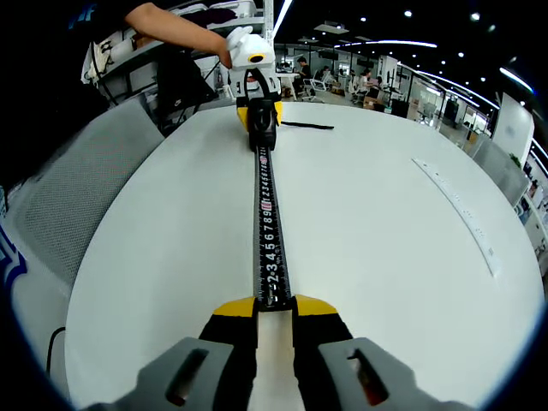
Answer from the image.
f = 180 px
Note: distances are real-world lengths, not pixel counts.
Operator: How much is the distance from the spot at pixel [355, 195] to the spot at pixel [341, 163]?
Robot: approx. 8.0 centimeters
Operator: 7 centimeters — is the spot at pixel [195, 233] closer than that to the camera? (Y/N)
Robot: N
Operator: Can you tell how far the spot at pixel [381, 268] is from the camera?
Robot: approx. 14.4 centimeters
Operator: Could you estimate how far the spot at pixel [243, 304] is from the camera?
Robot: approx. 9.1 centimeters
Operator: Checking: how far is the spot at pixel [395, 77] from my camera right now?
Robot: approx. 343.1 centimeters
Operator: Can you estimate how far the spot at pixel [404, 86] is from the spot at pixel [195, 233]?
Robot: approx. 642.8 centimeters
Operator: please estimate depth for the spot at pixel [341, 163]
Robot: approx. 27.0 centimeters
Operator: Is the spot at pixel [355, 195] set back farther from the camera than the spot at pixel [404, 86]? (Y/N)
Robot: N
